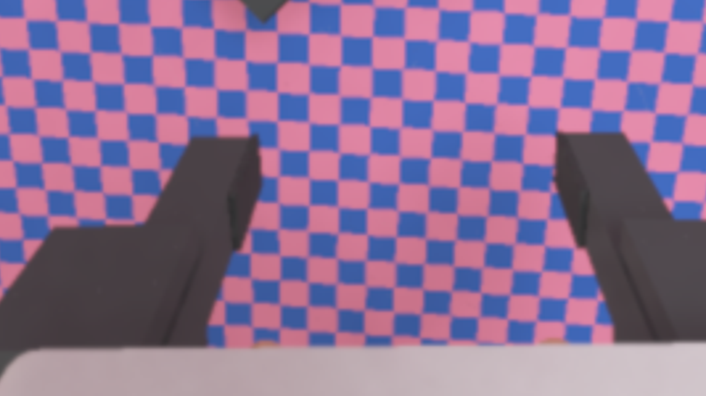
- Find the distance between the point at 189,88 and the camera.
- 29.0 centimetres
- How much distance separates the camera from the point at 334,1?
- 27.1 centimetres
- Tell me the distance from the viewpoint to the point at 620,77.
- 27.2 centimetres
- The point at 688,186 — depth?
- 28.7 centimetres
